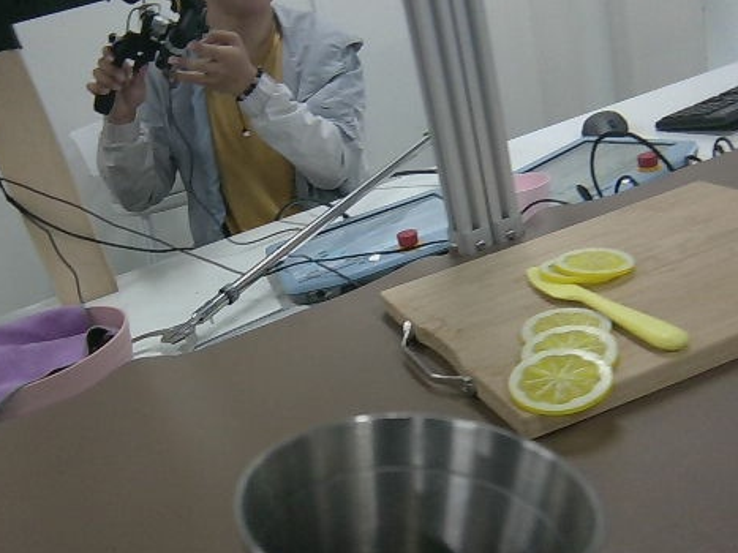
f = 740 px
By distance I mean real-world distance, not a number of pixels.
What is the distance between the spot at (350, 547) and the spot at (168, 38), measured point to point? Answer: 107.9 centimetres
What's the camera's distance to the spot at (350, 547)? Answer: 22.4 centimetres
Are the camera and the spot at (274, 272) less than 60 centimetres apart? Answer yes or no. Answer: no
